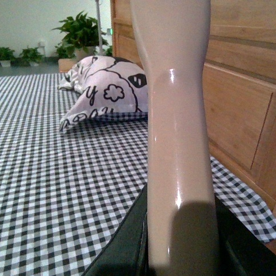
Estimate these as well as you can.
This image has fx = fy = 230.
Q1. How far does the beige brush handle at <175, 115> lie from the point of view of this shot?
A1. I'd estimate 85 mm.

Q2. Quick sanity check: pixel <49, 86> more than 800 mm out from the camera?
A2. Yes

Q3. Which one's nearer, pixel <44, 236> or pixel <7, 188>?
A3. Pixel <44, 236> is the nearer one.

